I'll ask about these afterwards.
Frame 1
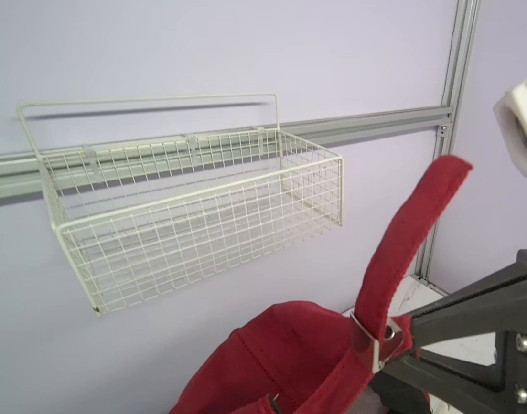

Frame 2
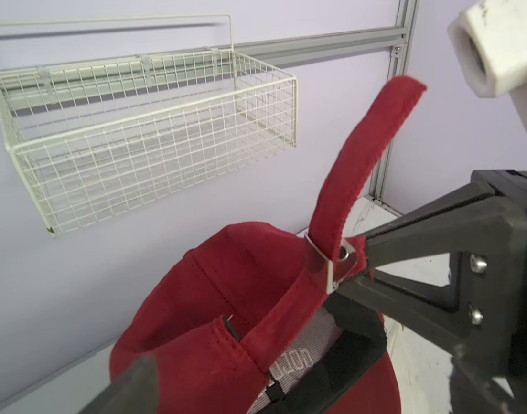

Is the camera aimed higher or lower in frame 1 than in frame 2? higher
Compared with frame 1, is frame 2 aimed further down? yes
